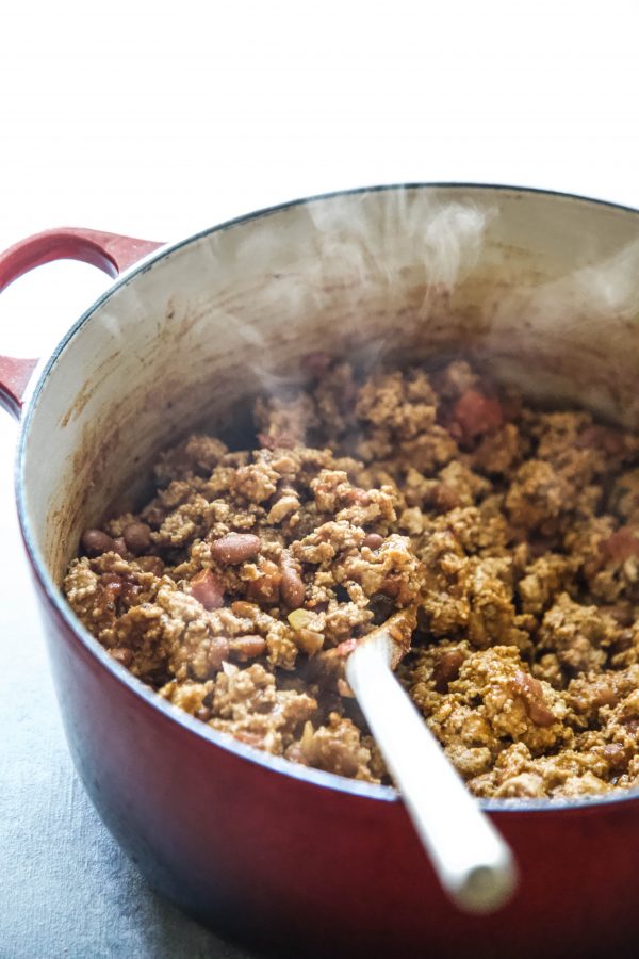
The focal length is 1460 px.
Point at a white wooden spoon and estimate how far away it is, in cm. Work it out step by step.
Position in the image: (429, 778)
Edges: (363, 639), (493, 910)
Span in the image = √((493 − 363)² + (910 − 639)²) = 301 px
Physical span ≈ 8.1 cm
Distance = focal length × physical span / span in the image = 1460 × 8.1 / 301 = 39.3 cm
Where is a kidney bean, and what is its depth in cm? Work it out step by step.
Position in the image: (533, 698)
Edges: (517, 670), (547, 725)
Span in the image = √((547 − 517)² + (725 − 670)²) = 63 px
Physical span ≈ 2.2 cm
Distance = focal length × physical span / span in the image = 1460 × 2.2 / 63 = 51.0 cm
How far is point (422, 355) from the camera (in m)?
0.65
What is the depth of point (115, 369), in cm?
55.5
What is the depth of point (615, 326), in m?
0.62
